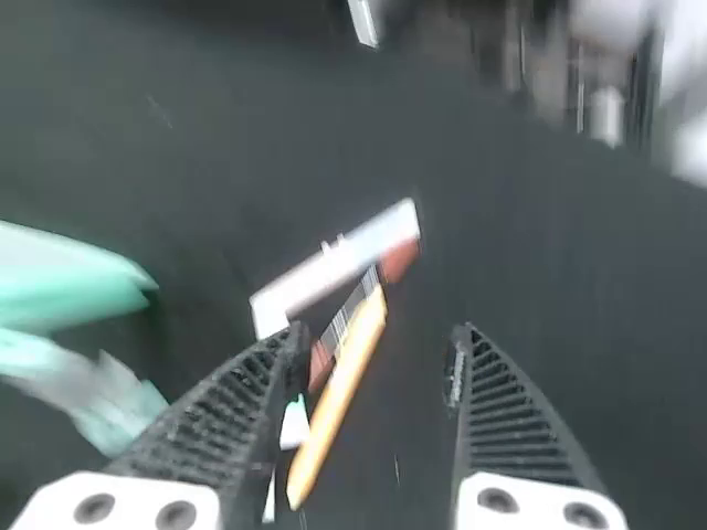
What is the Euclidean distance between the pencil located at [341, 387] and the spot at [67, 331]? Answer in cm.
That's roughly 18 centimetres.
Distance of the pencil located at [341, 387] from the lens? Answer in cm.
Somewhere near 33 centimetres.
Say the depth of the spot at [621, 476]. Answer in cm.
33 centimetres.
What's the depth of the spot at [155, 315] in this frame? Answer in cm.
I'd estimate 33 centimetres.
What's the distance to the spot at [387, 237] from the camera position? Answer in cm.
Roughly 37 centimetres.
